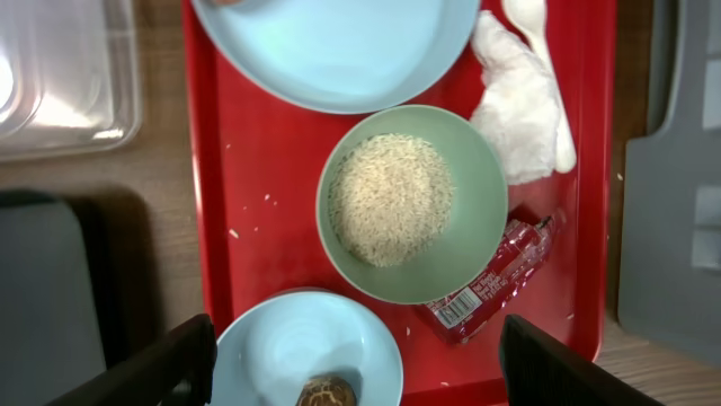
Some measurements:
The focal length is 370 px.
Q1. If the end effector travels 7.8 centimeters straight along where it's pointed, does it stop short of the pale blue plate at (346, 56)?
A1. Yes

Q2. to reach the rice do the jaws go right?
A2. Yes

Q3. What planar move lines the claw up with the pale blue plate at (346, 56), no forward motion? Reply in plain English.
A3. Roughly 0.9 centimeters left and 5.3 centimeters up.

